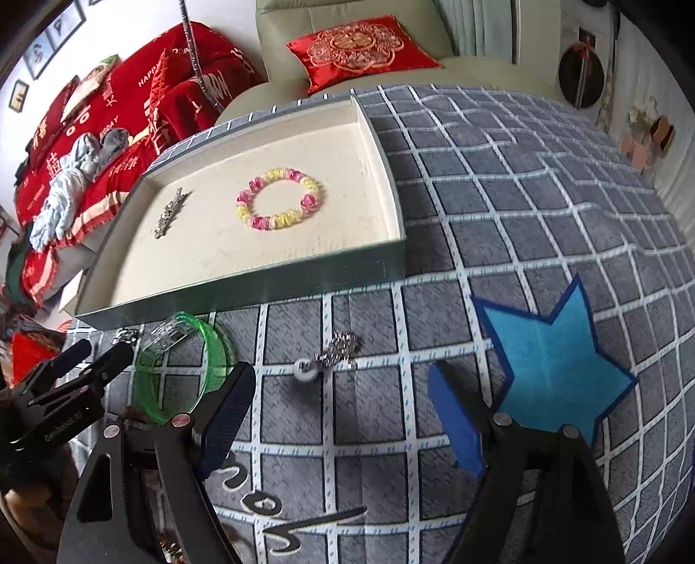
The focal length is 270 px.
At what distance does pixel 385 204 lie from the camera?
0.569 ft

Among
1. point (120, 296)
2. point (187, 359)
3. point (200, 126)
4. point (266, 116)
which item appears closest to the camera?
point (187, 359)

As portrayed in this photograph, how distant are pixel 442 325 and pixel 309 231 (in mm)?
105

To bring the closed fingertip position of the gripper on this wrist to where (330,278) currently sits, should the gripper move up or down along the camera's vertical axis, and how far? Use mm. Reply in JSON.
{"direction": "up", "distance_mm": 46}

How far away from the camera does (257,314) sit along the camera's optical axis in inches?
6.18

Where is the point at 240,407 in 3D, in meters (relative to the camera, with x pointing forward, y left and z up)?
(0.093, 0.039, -0.043)

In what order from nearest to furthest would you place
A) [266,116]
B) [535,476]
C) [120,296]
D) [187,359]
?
[535,476] → [187,359] → [120,296] → [266,116]

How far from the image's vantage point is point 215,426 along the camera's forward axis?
0.234 ft

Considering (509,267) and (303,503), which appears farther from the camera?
(509,267)

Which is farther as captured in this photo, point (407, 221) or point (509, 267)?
point (407, 221)

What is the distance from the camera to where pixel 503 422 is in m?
0.067

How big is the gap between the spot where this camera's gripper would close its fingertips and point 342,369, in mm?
3

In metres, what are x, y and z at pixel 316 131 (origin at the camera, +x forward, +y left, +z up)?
(0.250, 0.025, 0.179)

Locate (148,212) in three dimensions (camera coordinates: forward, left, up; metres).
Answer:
(0.258, 0.238, 0.105)

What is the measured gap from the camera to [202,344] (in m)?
0.155

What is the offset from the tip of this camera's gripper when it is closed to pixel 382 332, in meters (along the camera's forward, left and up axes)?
(0.007, -0.021, 0.018)

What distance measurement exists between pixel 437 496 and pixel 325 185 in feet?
0.710

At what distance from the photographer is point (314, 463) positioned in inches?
4.38

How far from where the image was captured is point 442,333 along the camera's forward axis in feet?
0.425

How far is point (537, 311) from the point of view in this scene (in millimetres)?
122

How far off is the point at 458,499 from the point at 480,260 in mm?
132

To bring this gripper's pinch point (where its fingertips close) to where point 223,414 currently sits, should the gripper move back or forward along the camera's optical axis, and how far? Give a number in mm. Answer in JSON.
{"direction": "back", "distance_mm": 51}

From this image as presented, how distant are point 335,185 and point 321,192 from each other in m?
0.013

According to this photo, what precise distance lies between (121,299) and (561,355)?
0.345 m

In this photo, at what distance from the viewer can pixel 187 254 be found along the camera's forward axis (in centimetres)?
19.5

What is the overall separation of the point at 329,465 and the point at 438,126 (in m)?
0.297

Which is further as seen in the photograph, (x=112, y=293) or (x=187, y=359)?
(x=112, y=293)
